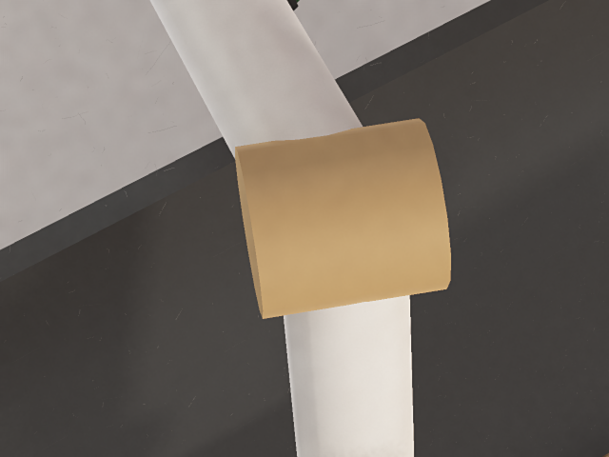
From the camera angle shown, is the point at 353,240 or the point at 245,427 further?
the point at 245,427

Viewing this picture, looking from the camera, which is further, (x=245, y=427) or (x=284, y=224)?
(x=245, y=427)

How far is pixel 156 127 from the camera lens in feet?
8.41

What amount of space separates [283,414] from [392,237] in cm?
72.0

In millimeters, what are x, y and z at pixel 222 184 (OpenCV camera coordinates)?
(-53, -28, 1281)

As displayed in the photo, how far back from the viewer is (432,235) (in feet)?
3.15

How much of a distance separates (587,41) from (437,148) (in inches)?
5.09

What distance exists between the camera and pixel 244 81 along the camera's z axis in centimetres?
102.1

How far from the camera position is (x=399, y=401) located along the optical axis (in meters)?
1.07

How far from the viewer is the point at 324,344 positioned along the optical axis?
1.02 meters

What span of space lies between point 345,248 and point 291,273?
29 millimetres

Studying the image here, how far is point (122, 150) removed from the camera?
254.6cm

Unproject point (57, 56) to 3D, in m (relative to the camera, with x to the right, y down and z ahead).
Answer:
(-0.324, -0.225, 2.616)

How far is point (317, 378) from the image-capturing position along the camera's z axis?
3.419 feet

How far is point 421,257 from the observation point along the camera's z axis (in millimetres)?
963

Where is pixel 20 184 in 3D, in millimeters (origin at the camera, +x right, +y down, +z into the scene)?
(-359, -56, 2525)

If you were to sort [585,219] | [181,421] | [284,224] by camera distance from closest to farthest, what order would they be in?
[284,224], [181,421], [585,219]

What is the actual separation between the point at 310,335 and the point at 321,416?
0.07 m

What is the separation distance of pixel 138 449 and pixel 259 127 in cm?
60.3

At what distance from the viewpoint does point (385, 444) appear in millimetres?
1085

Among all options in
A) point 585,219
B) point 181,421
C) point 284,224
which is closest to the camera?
point 284,224

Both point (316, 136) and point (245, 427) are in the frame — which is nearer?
point (316, 136)

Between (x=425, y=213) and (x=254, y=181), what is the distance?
84 millimetres
